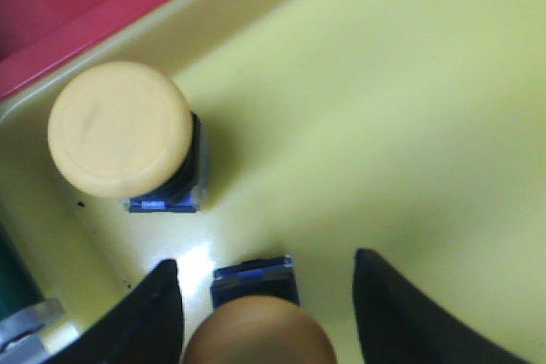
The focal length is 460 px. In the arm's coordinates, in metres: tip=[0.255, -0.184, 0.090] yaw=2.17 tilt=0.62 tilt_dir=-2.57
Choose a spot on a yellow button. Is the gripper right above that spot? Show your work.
Yellow button: pixel (119, 123)
Going straight down, the gripper lands at: (274, 290)
Offset right in the picture: about -0.041 m
Offset up in the picture: about 0.045 m
Picture right, in the arm's axes = (cos(yaw), sin(yaw)) = (cos(2.17), sin(2.17)) = (-0.564, 0.826)
Picture up, in the arm's axes = (-sin(yaw), cos(yaw)) = (-0.826, -0.564)
Move = offset right * picture right + offset up * picture up = -0.041 * (-0.564, 0.826) + 0.045 * (-0.826, -0.564) = (-0.014, -0.059) m
Target = tip + move = (0.255, -0.184) + (-0.014, -0.059) = (0.241, -0.243) m
Length of the move = sqrt((-0.014)^2 + (-0.059)^2) = 0.061 m
Lined up (within 0.02 m)? 0.061 >= 0.02, so no
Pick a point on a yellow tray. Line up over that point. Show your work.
Yellow tray: pixel (376, 95)
Going straight down, the gripper lands at: (274, 290)
Offset right in the picture: about 0.050 m
Offset up in the picture: about 0.084 m
Picture right, in the arm's axes = (cos(yaw), sin(yaw)) = (cos(2.17), sin(2.17)) = (-0.564, 0.826)
Picture up, in the arm's axes = (-sin(yaw), cos(yaw)) = (-0.826, -0.564)
Move = offset right * picture right + offset up * picture up = 0.050 * (-0.564, 0.826) + 0.084 * (-0.826, -0.564) = (-0.098, -0.006) m
Target = tip + move = (0.255, -0.184) + (-0.098, -0.006) = (0.157, -0.190) m
Length of the move = sqrt((-0.098)^2 + (-0.006)^2) = 0.098 m
Already lined up (within 0.02 m)? 0.098 >= 0.02, so no
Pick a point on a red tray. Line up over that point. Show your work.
Red tray: pixel (30, 23)
Going straight down, the gripper lands at: (274, 290)
Offset right in the picture: about -0.107 m
Offset up in the picture: about 0.119 m
Picture right, in the arm's axes = (cos(yaw), sin(yaw)) = (cos(2.17), sin(2.17)) = (-0.564, 0.826)
Picture up, in the arm's axes = (-sin(yaw), cos(yaw)) = (-0.826, -0.564)
Move = offset right * picture right + offset up * picture up = -0.107 * (-0.564, 0.826) + 0.119 * (-0.826, -0.564) = (-0.038, -0.155) m
Target = tip + move = (0.255, -0.184) + (-0.038, -0.155) = (0.217, -0.339) m
Length of the move = sqrt((-0.038)^2 + (-0.155)^2) = 0.160 m
Already lined up (within 0.02 m)? 0.160 >= 0.02, so no
